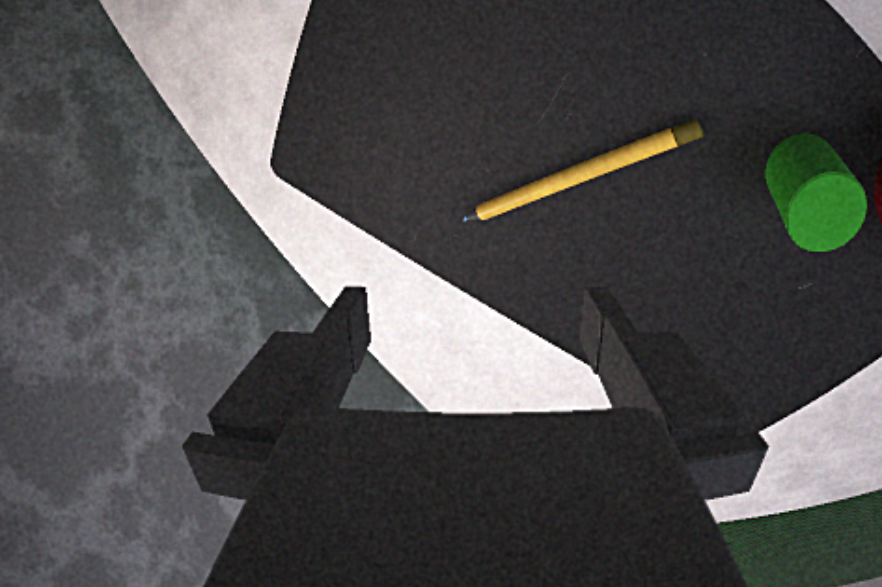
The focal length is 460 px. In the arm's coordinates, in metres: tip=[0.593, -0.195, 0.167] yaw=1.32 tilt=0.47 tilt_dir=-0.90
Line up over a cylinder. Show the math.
Cylinder: pixel (815, 192)
Going straight down, the gripper lands at: (541, 157)
Offset right in the picture ≈ 0.133 m
Offset up in the picture ≈ 0.033 m (measured parallel to the ground, though from here the point appears below the landing spot)
Picture right, in the arm's axes = (cos(yaw), sin(yaw)) = (cos(1.32), sin(1.32)) = (0.248, 0.969)
Picture up, in the arm's axes = (-sin(yaw), cos(yaw)) = (-0.969, 0.248)
Move = offset right × picture right + offset up × picture up = 0.133 × (0.248, 0.969) + 0.033 × (-0.969, 0.248) = (0.001, 0.137) m
Goal = tip + move = (0.593, -0.195) + (0.001, 0.137) = (0.594, -0.058) m
Distance to move = √(0.001² + 0.137²) = 0.137 m
Already lined up (within 0.02 m)? 0.137 ≥ 0.02, so no
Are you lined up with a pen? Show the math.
Pen: pixel (590, 170)
Going straight down, the gripper lands at: (541, 157)
Offset right in the picture ≈ 0.027 m
Offset up in the picture ≈ 0.002 m
Picture right, in the arm's axes = (cos(yaw), sin(yaw)) = (cos(1.32), sin(1.32)) = (0.248, 0.969)
Picture up, in the arm's axes = (-sin(yaw), cos(yaw)) = (-0.969, 0.248)
Move = offset right × picture right + offset up × picture up = 0.027 × (0.248, 0.969) + 0.002 × (-0.969, 0.248) = (0.005, 0.027) m
Goal = tip + move = (0.593, -0.195) + (0.005, 0.027) = (0.598, -0.168) m
Distance to move = √(0.005² + 0.027²) = 0.027 m
Lined up (within 0.02 m)? 0.027 ≥ 0.02, so no
